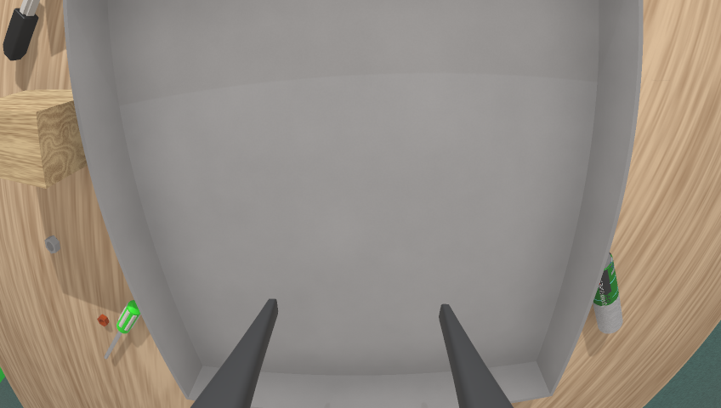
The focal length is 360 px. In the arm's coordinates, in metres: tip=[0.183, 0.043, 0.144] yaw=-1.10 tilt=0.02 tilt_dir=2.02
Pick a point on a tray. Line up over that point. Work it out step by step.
Tray: pixel (360, 182)
Going straight down, the gripper lands at: (364, 208)
Offset right in the picture ≈ -0.003 m
Offset up in the picture ≈ 0.015 m
Picture right, in the arm's axes = (cos(yaw), sin(yaw)) = (cos(-1.10), sin(-1.10)) = (0.454, -0.891)
Picture up, in the arm's axes = (-sin(yaw), cos(yaw)) = (0.891, 0.454)
Move = offset right × picture right + offset up × picture up = -0.003 × (0.454, -0.891) + 0.015 × (0.891, 0.454) = (0.012, 0.009) m
Target = tip + move = (0.183, 0.043) + (0.012, 0.009) = (0.195, 0.052) m
Length of the move = √(0.012² + 0.009²) = 0.015 m
Lined up to begin with (within 0.02 m)? 0.015 < 0.02, so yes
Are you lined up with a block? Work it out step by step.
Block: pixel (39, 138)
Going straight down, the gripper lands at: (364, 208)
Offset right in the picture ≈ -0.156 m
Offset up in the picture ≈ 0.057 m
Picture right, in the arm's axes = (cos(yaw), sin(yaw)) = (cos(-1.10), sin(-1.10)) = (0.454, -0.891)
Picture up, in the arm's axes = (-sin(yaw), cos(yaw)) = (0.891, 0.454)
Move = offset right × picture right + offset up × picture up = -0.156 × (0.454, -0.891) + 0.057 × (0.891, 0.454) = (-0.020, 0.165) m
Target = tip + move = (0.183, 0.043) + (-0.020, 0.165) = (0.163, 0.208) m
Length of the move = √((-0.020)² + 0.165²) = 0.166 m
Lined up (within 0.02 m)? 0.166 ≥ 0.02, so no
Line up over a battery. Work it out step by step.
Battery: pixel (608, 300)
Going straight down, the gripper lands at: (364, 208)
Offset right in the picture ≈ 0.168 m
Offset up in the picture ≈ -0.054 m
Picture right, in the arm's axes = (cos(yaw), sin(yaw)) = (cos(-1.10), sin(-1.10)) = (0.454, -0.891)
Picture up, in the arm's axes = (-sin(yaw), cos(yaw)) = (0.891, 0.454)
Move = offset right × picture right + offset up × picture up = 0.168 × (0.454, -0.891) + (-0.054) × (0.891, 0.454) = (0.028, -0.174) m
Target = tip + move = (0.183, 0.043) + (0.028, -0.174) = (0.211, -0.131) m
Length of the move = √(0.028² + (-0.174)²) = 0.176 m
Lined up to begin with (within 0.02 m)? 0.176 ≥ 0.02, so no
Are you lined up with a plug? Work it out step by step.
Plug: pixel (20, 30)
Going straight down, the gripper lands at: (364, 208)
Offset right in the picture ≈ -0.226 m
Offset up in the picture ≈ 0.123 m
Picture right, in the arm's axes = (cos(yaw), sin(yaw)) = (cos(-1.10), sin(-1.10)) = (0.454, -0.891)
Picture up, in the arm's axes = (-sin(yaw), cos(yaw)) = (0.891, 0.454)
Move = offset right × picture right + offset up × picture up = -0.226 × (0.454, -0.891) + 0.123 × (0.891, 0.454) = (0.007, 0.257) m
Target = tip + move = (0.183, 0.043) + (0.007, 0.257) = (0.190, 0.300) m
Length of the move = √(0.007² + 0.257²) = 0.257 m
Lined up (within 0.02 m)? 0.257 ≥ 0.02, so no
